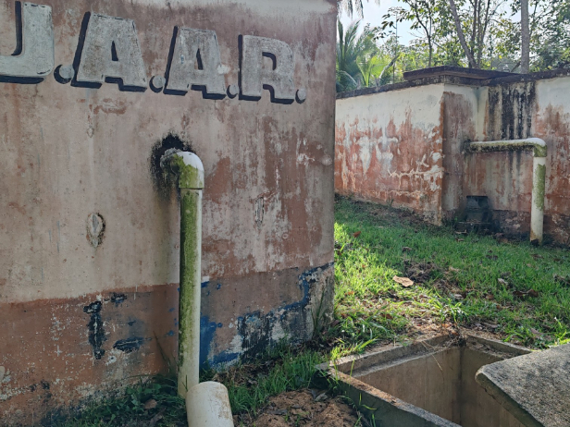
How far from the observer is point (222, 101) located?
3.63 metres

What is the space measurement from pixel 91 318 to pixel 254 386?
47.1 inches

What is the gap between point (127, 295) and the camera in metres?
3.32

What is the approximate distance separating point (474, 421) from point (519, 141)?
17.1 feet

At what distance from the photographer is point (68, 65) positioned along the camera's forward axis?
9.96 feet

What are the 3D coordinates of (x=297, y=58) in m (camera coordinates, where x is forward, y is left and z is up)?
(4.01, -0.10, 1.22)

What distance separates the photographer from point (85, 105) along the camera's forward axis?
3.10 meters

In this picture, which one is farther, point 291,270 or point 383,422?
point 291,270

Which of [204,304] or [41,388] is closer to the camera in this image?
[41,388]

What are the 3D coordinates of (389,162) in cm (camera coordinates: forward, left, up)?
(1008, -205, 101)

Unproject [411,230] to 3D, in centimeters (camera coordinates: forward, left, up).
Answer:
(871, -215, -29)

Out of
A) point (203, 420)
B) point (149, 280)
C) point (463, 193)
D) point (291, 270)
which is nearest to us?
point (203, 420)

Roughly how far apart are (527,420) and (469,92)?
7148 mm

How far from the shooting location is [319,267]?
430 cm

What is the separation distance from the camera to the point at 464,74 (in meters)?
8.84

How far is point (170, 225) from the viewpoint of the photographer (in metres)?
3.45

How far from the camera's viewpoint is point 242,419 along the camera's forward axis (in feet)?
10.5

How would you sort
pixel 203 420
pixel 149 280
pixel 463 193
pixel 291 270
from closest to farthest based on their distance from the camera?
1. pixel 203 420
2. pixel 149 280
3. pixel 291 270
4. pixel 463 193

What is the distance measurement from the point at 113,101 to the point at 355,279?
3325 millimetres

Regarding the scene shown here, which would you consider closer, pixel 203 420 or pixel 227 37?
pixel 203 420

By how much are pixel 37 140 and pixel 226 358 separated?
1.97 m

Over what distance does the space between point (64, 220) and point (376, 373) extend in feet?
8.47

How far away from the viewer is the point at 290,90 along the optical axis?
3966 millimetres
